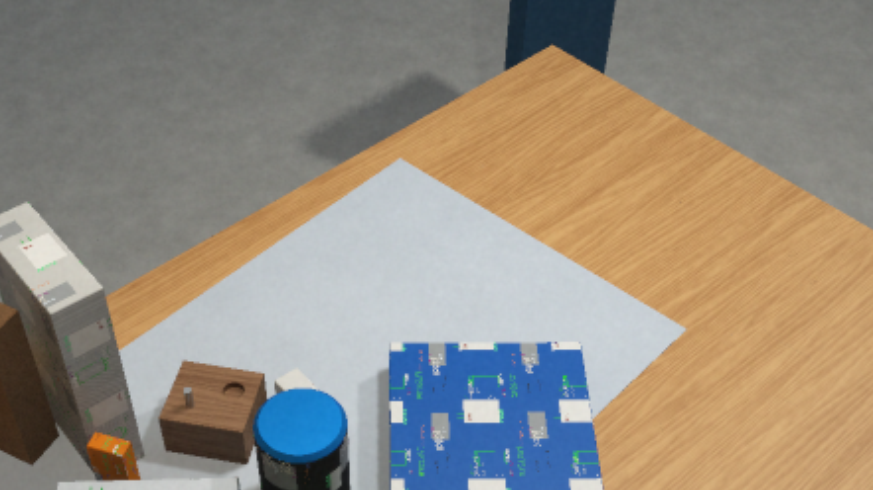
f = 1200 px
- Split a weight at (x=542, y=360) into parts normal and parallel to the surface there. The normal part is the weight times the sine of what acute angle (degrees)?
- About 90°.
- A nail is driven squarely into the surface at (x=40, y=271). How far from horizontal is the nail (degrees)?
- About 90°.
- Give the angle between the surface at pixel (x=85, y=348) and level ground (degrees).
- About 90°.
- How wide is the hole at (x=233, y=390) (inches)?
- About 0.8 inches.
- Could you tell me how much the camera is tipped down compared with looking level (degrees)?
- About 43°.
